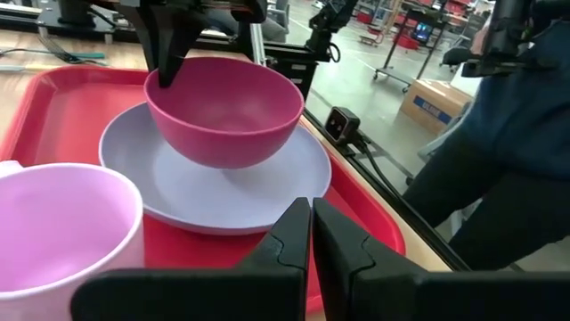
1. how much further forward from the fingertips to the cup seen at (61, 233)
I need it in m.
0.070
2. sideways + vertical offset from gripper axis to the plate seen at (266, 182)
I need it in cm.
left: 3.5, down: 8.5
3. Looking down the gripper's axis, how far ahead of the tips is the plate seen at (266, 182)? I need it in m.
0.221
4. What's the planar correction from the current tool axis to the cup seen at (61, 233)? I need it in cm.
left: 16.4, down: 5.6
